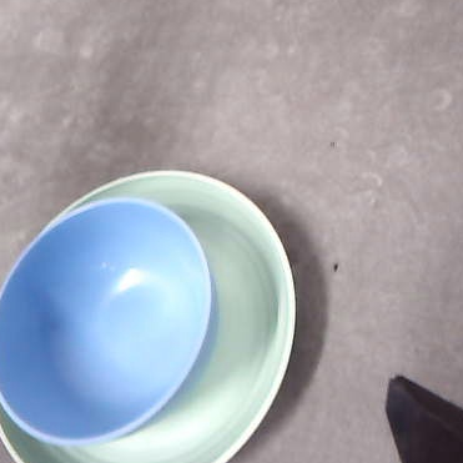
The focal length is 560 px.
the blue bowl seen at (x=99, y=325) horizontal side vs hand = left
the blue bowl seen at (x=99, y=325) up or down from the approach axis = down
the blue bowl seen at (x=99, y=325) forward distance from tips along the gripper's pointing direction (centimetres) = 21.4
